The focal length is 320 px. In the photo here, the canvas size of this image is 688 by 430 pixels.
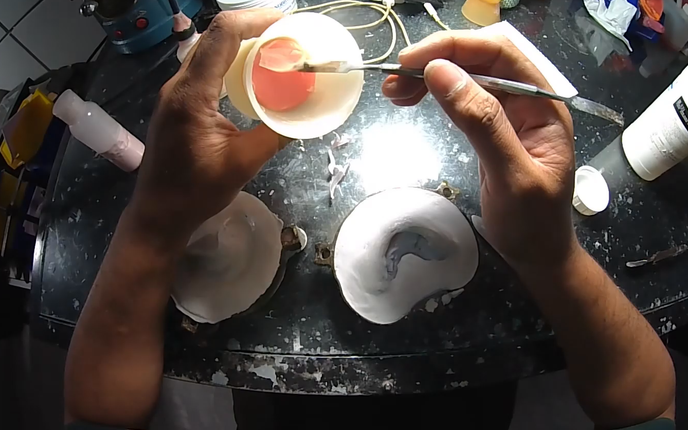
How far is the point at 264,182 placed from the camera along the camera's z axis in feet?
0.900

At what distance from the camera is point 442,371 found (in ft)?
0.709

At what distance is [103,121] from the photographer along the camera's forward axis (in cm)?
23.0

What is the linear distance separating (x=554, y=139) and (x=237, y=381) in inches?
10.78

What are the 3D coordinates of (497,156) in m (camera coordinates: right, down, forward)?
(0.065, -0.025, 0.121)

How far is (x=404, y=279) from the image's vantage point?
214mm

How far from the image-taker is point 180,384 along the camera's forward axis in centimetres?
91.4

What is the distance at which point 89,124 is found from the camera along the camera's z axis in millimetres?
217

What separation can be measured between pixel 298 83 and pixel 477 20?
0.942 feet

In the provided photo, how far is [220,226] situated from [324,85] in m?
0.129

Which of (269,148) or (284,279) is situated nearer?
(269,148)

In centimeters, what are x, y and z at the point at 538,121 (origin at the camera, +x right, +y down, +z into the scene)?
(9.3, -4.5, 12.5)

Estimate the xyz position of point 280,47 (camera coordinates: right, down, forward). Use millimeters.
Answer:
(-33, -91, 152)

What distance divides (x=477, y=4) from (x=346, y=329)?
1.267 feet

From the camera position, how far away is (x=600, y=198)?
0.735 feet

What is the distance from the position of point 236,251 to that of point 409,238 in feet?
0.418

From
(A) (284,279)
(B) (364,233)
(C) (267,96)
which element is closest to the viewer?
(C) (267,96)

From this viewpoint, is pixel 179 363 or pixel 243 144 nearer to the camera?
pixel 243 144

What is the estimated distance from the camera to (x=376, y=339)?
229mm

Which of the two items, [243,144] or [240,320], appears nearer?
[243,144]

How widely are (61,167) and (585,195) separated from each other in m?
0.631

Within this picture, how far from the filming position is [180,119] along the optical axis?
0.139 metres

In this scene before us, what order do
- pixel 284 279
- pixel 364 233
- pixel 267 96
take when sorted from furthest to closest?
pixel 284 279 > pixel 364 233 > pixel 267 96
